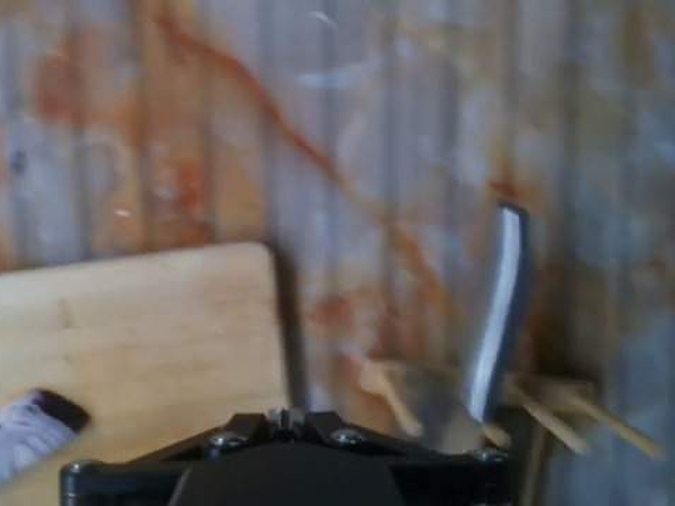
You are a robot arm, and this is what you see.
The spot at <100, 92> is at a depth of 39.3 cm.
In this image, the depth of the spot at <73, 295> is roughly 38.7 cm.
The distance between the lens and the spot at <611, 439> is 46.3 cm.
